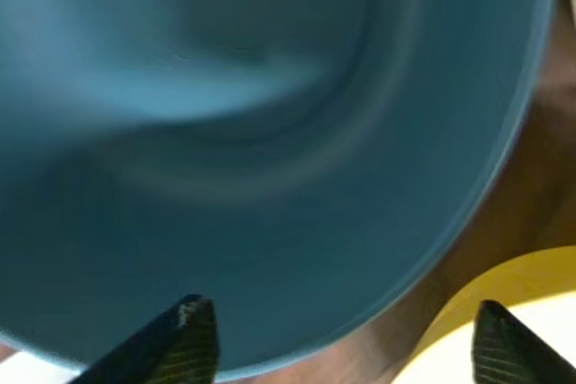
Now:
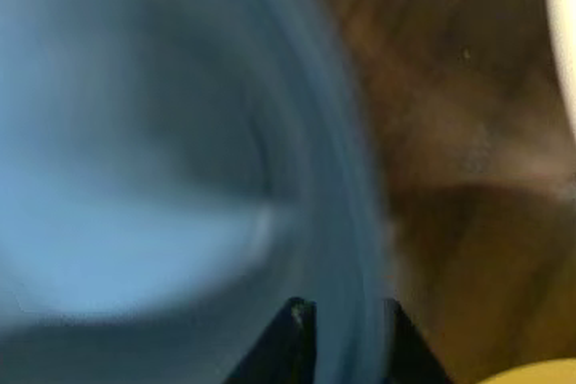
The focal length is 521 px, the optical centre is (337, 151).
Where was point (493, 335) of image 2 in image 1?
[510, 242]
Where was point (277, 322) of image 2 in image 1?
on the gripper
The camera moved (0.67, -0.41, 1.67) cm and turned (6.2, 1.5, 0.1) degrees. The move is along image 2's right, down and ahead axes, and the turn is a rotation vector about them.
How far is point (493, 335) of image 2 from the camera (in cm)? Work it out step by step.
In image 1: (510, 242)
Lens distortion: small
Corrected for the turn = (510, 242) rotated by (-6.2, -1.5, -0.1) degrees = (499, 300)
Parallax in y = 300 - 335 = -35 px
Pixels from centre = 300 - 151 = 149 px
Depth = (focal length · move down - pixels from centre · move ahead) / parallax = (521 · (-0.41) - 149 · 1.67) / (-35) = (-213.61 - 248.83) / (-35) = -462.44 / (-35) = 13.2 cm
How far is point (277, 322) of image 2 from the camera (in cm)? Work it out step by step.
In image 1: it moves with the camera, so can't triangulate
Estimated depth ≈ 8.0 cm
